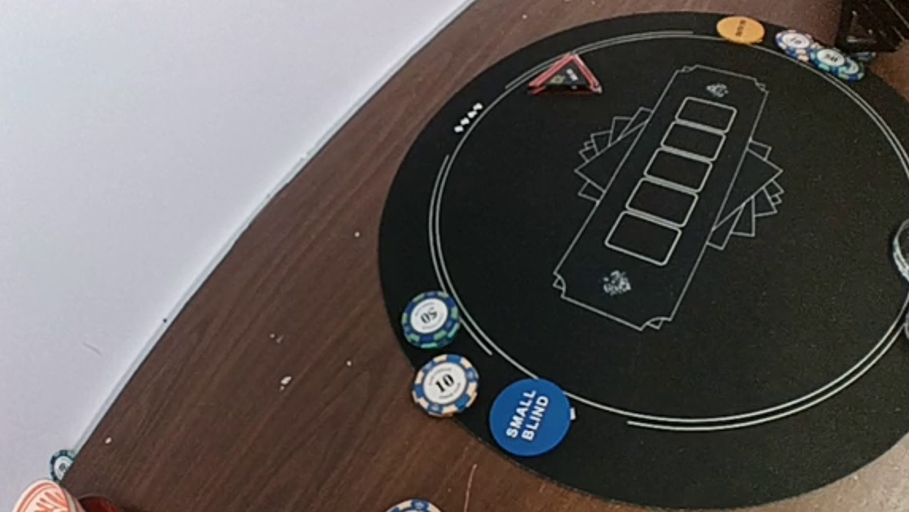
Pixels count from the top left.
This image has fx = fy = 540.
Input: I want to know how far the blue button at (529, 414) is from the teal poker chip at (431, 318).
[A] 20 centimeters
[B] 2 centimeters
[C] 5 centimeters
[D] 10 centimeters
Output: [D]
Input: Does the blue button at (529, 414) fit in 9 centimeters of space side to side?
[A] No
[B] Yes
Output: [B]
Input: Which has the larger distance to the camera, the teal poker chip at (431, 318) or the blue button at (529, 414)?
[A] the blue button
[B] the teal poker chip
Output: [B]
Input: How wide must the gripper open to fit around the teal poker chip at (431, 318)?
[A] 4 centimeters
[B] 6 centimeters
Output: [A]
